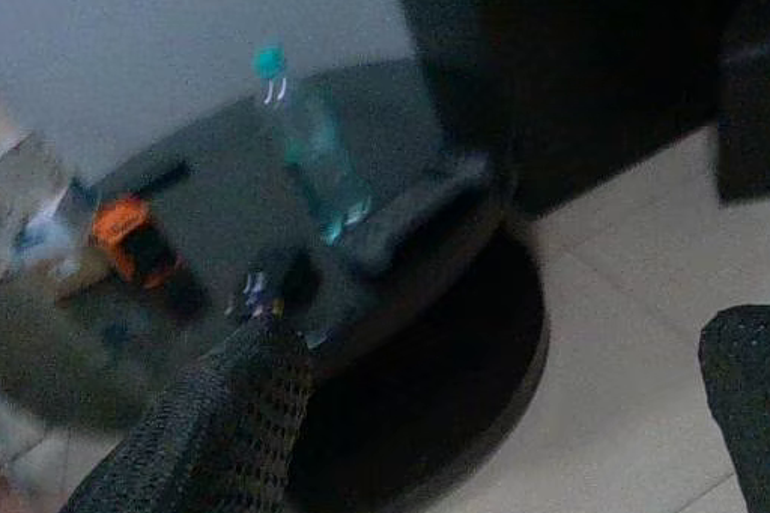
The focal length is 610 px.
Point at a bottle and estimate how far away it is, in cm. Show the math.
Pixel: (300, 121)
Edges: (281, 153), (338, 125)
Size in pixels = sqrt((338 - 281)^2 + (153 - 125)^2) = 64 px
Physical size ≈ 7.1 cm
Distance = focal length * physical size / size in pixels = 610 * 7.1 / 64 = 67.7 cm
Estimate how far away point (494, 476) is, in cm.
91.9
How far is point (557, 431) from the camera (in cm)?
94.1
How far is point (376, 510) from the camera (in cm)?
85.4
